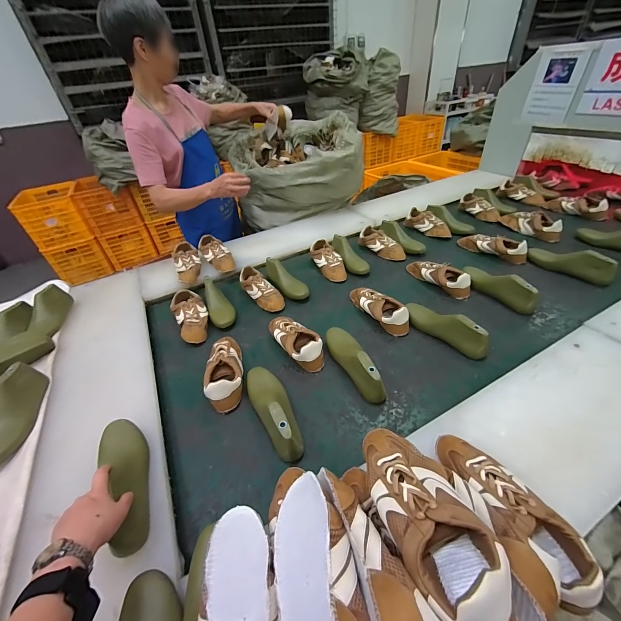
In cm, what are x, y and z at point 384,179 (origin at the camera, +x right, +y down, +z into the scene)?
(45.0, -79.9, 179.0)

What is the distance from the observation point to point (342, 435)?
0.62 meters

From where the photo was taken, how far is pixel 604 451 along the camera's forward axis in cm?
50.7

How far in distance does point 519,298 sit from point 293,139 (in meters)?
1.37

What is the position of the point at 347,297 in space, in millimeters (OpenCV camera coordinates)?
(123, -44, 984)

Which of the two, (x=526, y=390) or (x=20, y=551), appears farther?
(x=526, y=390)

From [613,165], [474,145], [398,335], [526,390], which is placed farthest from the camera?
[474,145]

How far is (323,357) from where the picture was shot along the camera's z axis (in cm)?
78.3

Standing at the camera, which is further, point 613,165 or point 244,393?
point 613,165

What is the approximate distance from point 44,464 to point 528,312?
121.3cm

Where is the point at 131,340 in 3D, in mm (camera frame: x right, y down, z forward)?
(-521, 87, 850)

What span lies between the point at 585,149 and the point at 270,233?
1.53 metres

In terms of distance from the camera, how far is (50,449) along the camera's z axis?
0.60 meters

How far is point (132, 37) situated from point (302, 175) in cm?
70.5

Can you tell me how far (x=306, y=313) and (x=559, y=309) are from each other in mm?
758

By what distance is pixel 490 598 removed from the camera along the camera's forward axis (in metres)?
0.26

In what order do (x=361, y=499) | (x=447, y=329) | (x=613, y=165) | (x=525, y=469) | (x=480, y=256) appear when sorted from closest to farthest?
(x=361, y=499), (x=525, y=469), (x=447, y=329), (x=480, y=256), (x=613, y=165)

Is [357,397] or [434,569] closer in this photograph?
[434,569]

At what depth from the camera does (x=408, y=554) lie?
0.31 m

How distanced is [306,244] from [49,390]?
38.38 inches

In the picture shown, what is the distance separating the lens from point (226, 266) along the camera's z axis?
112.4 cm

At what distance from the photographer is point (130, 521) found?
462 millimetres

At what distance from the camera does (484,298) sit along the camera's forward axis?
0.92 meters
